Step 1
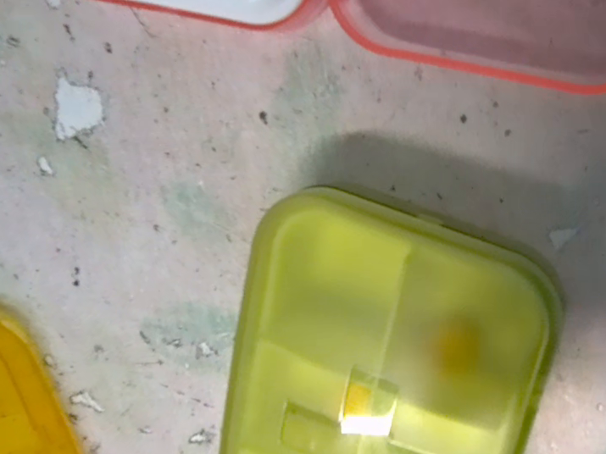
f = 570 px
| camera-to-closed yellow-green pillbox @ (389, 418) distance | 5.0 in |
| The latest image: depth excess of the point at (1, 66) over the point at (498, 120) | 2.5 in |
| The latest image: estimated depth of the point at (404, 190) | 5.5 in |
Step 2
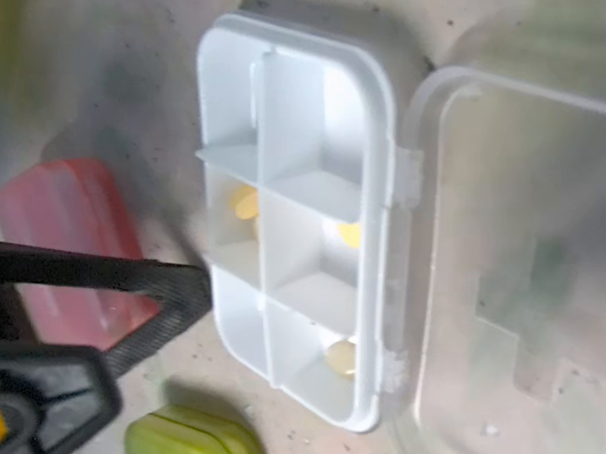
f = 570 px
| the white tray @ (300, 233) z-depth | 6.6 in |
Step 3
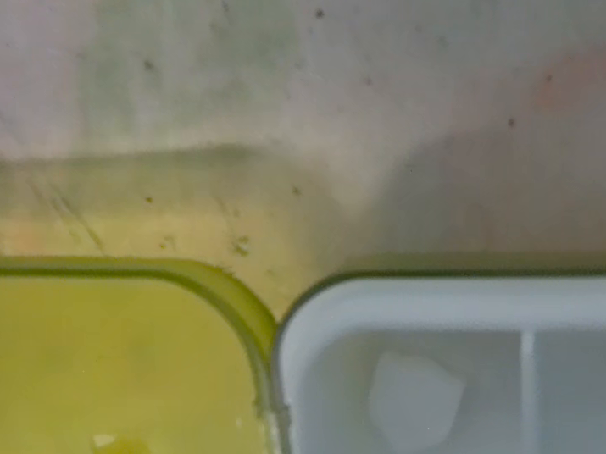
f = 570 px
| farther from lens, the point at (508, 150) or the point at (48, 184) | The point at (48, 184) |
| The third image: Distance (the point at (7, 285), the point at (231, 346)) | 1.5 in |
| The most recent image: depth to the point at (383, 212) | 3.6 in |
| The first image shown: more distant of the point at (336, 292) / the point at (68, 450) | The point at (68, 450) |
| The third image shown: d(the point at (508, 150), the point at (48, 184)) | 3.0 in |
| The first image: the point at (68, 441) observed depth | 8.0 in |
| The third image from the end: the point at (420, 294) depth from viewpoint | 4.7 in |
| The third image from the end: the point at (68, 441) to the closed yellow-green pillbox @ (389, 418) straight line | 4.5 in |
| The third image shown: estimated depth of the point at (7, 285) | 4.7 in |
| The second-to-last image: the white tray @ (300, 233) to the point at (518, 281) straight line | 2.6 in |
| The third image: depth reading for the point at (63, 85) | 4.3 in |
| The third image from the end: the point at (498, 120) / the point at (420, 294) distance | 1.6 in |
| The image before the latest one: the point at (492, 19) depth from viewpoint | 4.5 in |
